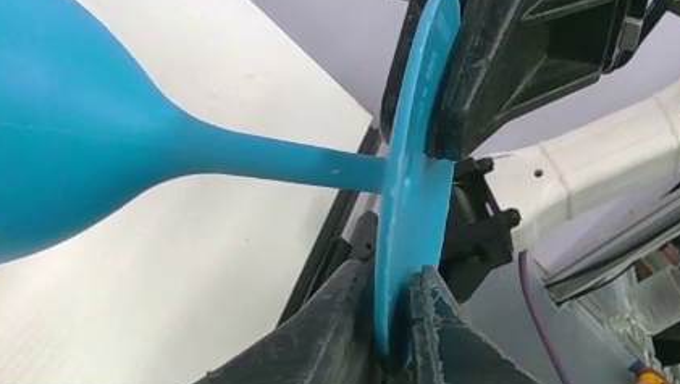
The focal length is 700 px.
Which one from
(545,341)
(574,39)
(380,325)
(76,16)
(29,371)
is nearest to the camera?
(380,325)

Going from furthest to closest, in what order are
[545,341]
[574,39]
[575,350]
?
1. [575,350]
2. [545,341]
3. [574,39]

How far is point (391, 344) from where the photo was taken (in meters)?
0.127

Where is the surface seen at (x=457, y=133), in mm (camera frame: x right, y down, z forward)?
(25, -12, 146)

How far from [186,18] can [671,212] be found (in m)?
0.562

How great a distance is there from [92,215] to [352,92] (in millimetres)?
701

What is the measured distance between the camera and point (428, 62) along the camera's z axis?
140 millimetres

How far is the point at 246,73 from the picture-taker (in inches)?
26.60

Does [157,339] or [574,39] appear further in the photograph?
[157,339]

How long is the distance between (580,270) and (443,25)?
760 mm

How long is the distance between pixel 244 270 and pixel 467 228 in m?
0.165

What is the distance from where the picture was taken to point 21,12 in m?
0.140

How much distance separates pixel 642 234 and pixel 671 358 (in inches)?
44.78

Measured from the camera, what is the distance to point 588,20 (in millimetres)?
187

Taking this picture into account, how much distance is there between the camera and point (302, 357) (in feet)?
0.306

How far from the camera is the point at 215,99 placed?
2.025 feet

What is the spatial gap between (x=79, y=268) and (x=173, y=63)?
23.4 cm

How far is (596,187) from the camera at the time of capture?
485 mm

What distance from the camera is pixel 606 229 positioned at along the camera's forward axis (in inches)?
32.62

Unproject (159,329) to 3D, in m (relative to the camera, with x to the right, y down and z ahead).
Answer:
(-0.108, 0.084, 0.439)

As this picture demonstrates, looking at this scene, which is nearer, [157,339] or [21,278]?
[21,278]

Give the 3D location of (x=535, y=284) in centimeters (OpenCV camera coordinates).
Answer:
(24.1, 11.4, 84.0)

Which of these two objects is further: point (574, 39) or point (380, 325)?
point (574, 39)
